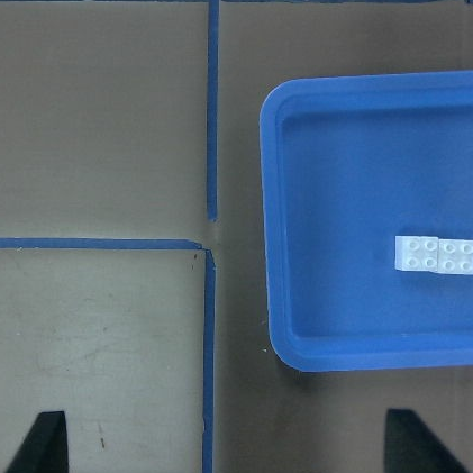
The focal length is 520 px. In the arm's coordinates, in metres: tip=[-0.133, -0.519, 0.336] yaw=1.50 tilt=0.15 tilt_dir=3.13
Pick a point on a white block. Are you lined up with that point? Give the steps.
White block: pixel (416, 252)
Where the gripper would land: (207, 299)
Gap right in the image ~ 0.192 m
Gap up in the image ~ 0.043 m
Image right, in the arm's axes = (cos(yaw), sin(yaw)) = (cos(1.50), sin(1.50)) = (0.071, 0.997)
Image up, in the arm's axes = (-sin(yaw), cos(yaw)) = (-0.997, 0.071)
Move = gap right * image right + gap up * image up = 0.192 * (0.071, 0.997) + 0.043 * (-0.997, 0.071) = (-0.029, 0.194) m
Goal = tip + move = (-0.133, -0.519) + (-0.029, 0.194) = (-0.162, -0.325) m
Distance to move = sqrt((-0.029)**2 + 0.194**2) = 0.196 m
Lined up (within 0.02 m)? 0.196 >= 0.02, so no
